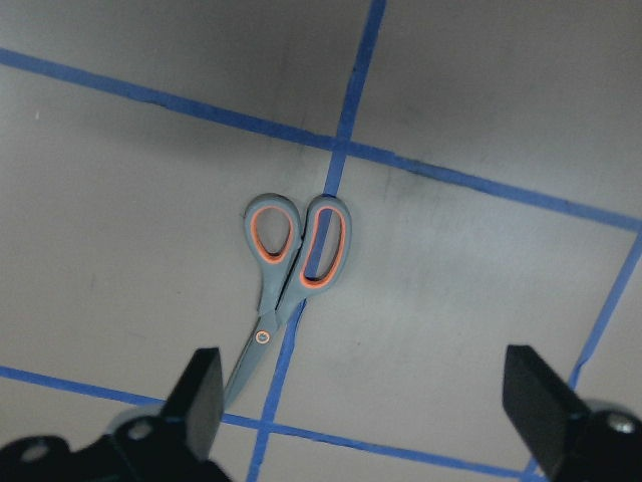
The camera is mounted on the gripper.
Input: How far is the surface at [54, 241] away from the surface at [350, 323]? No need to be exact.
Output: around 222 mm
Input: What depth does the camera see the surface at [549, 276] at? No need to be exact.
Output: around 345 mm
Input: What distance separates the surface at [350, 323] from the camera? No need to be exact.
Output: around 352 mm
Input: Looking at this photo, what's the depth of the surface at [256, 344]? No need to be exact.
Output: around 352 mm
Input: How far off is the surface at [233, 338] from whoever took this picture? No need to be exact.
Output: around 354 mm
